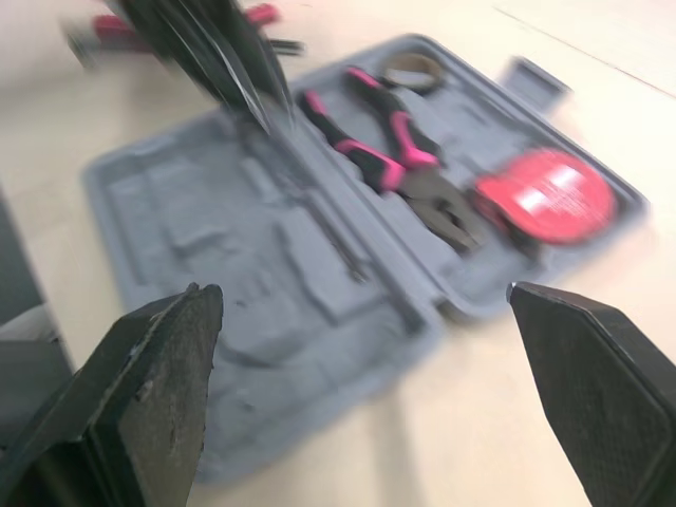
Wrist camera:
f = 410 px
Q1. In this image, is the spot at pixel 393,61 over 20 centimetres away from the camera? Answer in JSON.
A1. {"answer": true}

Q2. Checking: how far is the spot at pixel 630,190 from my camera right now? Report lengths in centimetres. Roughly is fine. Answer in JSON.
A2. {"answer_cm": 21}

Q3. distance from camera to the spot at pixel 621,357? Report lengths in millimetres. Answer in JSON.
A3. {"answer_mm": 62}

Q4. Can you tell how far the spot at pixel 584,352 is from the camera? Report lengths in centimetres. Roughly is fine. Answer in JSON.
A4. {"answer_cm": 7}

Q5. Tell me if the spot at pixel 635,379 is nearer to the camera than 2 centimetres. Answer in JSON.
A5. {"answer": false}

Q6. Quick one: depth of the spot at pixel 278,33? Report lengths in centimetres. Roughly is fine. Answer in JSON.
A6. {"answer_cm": 34}

